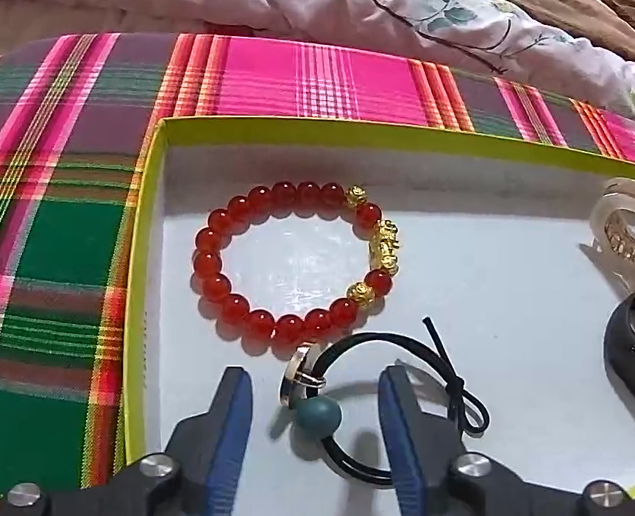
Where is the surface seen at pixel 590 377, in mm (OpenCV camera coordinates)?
(115, 50, 162)

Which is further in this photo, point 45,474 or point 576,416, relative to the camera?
point 576,416

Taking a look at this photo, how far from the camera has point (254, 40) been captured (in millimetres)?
248

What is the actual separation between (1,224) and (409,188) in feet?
0.56

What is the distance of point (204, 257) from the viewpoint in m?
0.15

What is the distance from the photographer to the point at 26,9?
15.53 inches

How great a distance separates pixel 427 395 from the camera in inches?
5.65

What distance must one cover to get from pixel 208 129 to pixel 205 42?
11.5 cm

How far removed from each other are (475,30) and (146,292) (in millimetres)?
516

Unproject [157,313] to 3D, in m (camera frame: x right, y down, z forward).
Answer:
(-0.052, 0.018, 0.140)

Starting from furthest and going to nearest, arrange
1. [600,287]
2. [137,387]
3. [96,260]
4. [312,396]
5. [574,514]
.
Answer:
[600,287]
[96,260]
[312,396]
[137,387]
[574,514]

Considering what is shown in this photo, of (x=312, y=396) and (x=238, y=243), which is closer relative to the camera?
(x=312, y=396)

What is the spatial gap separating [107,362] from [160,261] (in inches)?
1.56

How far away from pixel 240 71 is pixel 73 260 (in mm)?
137

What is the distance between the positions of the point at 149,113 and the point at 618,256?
0.24 m

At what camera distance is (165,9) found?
17.28 inches

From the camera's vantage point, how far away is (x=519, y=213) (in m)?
0.20

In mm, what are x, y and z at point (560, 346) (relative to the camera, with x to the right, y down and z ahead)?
(101, 37, 167)

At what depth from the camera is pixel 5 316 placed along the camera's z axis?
5.07 inches

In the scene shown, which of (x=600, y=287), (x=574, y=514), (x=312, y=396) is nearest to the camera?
(x=574, y=514)

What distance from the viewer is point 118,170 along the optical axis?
17.4cm

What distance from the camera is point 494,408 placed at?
14.6 centimetres

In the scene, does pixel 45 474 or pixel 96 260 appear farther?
pixel 96 260
